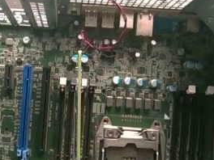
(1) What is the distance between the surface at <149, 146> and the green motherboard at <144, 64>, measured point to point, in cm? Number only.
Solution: 8.9
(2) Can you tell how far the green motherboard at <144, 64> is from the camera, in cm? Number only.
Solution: 36.3
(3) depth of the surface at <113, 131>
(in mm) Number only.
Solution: 347
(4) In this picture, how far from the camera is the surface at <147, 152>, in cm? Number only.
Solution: 35.2
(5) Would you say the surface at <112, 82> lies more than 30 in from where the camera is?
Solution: No
